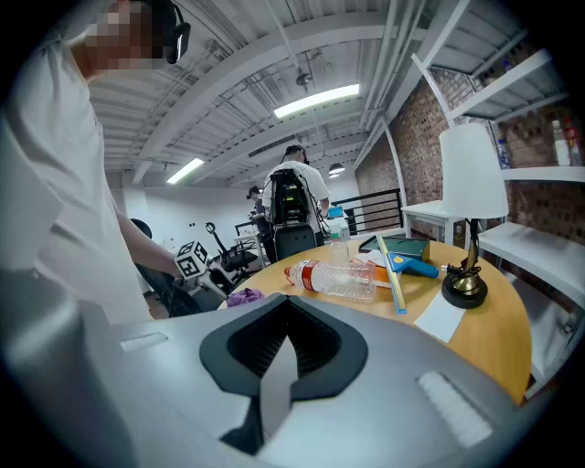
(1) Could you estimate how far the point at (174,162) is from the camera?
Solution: 244.5 centimetres.
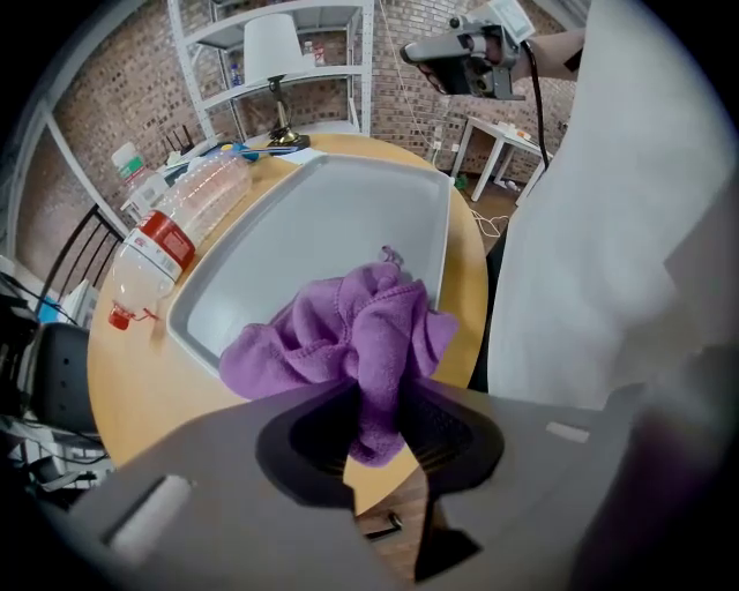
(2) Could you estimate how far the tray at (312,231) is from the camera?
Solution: 20.6 centimetres.
